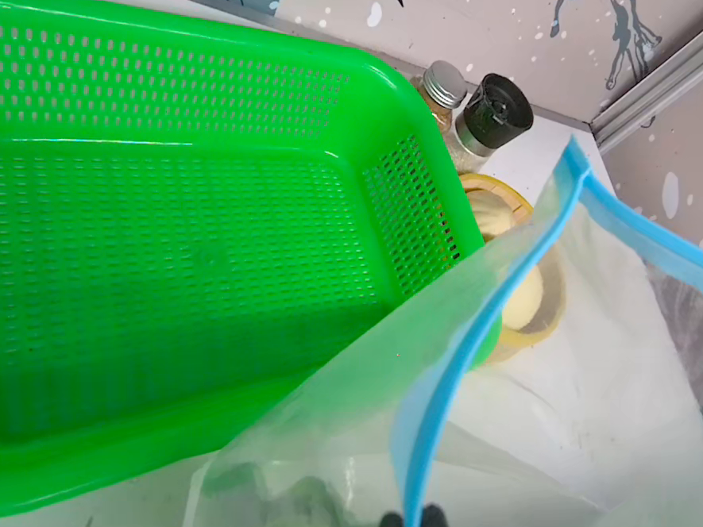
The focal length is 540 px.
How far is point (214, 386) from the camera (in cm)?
36.7
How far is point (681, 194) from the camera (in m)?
0.81
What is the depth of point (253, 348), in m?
0.40
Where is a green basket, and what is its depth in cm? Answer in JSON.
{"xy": [129, 209], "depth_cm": 38.8}
